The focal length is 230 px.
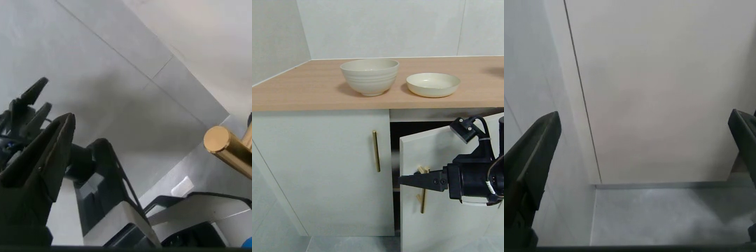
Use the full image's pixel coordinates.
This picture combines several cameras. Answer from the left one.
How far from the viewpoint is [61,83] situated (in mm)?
597

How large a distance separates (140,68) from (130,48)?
0.062 meters

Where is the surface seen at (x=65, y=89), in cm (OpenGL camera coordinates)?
(-15.4, 9.4, -60.7)

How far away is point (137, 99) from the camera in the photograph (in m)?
0.669

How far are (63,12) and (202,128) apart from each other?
0.577 meters

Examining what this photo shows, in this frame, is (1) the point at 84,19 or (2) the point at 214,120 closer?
(1) the point at 84,19

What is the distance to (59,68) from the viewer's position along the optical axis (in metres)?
0.567

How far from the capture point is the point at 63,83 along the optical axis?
0.597 metres

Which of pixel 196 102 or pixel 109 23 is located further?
pixel 196 102

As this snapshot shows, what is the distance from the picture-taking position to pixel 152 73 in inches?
24.33

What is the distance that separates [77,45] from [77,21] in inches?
2.07

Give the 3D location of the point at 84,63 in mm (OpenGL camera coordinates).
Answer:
(-99, 152, -568)

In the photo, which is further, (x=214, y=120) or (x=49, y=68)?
(x=214, y=120)

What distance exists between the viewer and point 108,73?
0.596m

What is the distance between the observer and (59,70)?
0.571 meters

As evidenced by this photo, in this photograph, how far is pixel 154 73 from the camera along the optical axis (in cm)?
61.9

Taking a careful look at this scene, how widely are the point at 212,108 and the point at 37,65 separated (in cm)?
54.2
